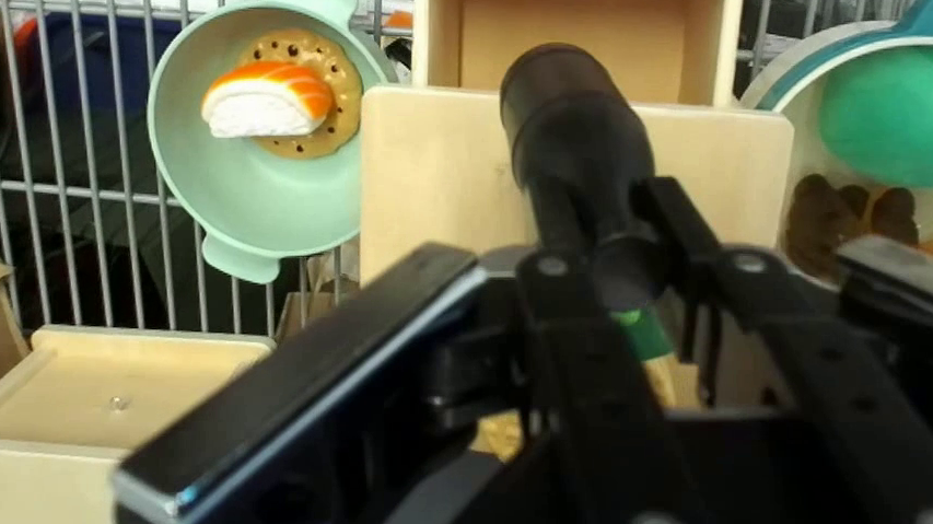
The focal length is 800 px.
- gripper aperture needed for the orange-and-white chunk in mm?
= 34
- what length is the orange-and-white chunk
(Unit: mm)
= 58
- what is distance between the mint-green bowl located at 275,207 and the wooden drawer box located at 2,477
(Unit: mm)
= 173
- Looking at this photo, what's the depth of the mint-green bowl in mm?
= 398
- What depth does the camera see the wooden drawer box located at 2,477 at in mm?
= 371
